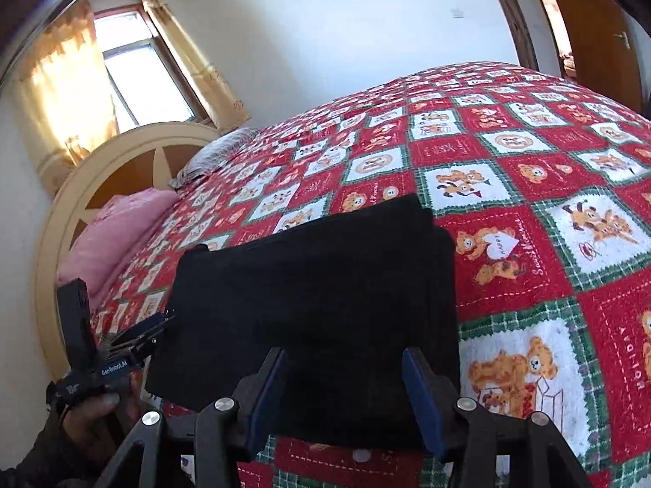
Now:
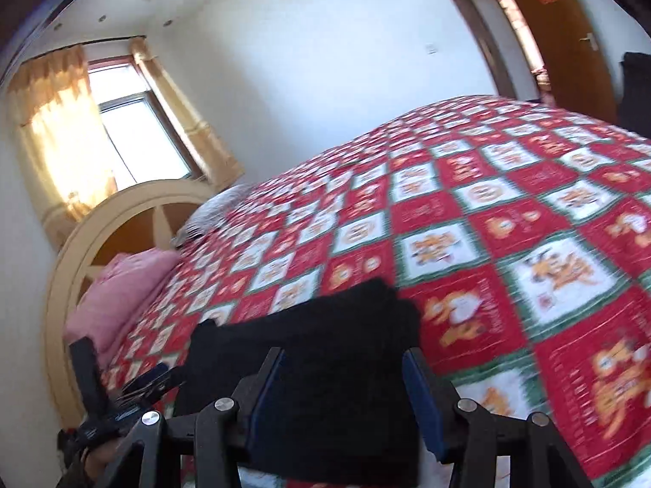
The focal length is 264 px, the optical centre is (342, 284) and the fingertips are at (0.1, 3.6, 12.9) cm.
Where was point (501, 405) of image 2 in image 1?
[547, 357]
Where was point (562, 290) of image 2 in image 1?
[604, 243]
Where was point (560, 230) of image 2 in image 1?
[596, 186]
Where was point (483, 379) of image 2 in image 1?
[525, 327]
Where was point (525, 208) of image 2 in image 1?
[558, 161]
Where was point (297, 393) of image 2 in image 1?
[299, 338]
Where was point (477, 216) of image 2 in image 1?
[506, 160]
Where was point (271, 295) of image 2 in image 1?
[272, 223]
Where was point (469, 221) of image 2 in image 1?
[499, 163]
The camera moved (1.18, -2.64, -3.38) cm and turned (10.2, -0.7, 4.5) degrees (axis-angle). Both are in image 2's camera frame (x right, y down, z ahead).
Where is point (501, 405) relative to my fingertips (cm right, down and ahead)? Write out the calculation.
Same point in image 1: (547, 357)
Lens distortion: too large to triangulate
Estimated depth: about 12.1 cm
Right of the camera: about 9.2 cm
Down from the camera: about 7.1 cm
Offset = (right, down, depth) - fingertips = (9.2, 7.1, 12.1) - (0.1, 3.6, 12.9) = (9.1, 3.5, -0.8) cm
Between the fingers? no
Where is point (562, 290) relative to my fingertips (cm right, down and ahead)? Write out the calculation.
Same point in image 1: (604, 243)
Lens distortion: too large to triangulate
Estimated depth: about 14.1 cm
Right of the camera: about 15.9 cm
Down from the camera: about 0.5 cm
Offset = (right, down, depth) - fingertips = (15.9, 0.5, 14.1) - (0.1, 3.6, 12.9) = (15.8, -3.1, 1.2) cm
Between the fingers? no
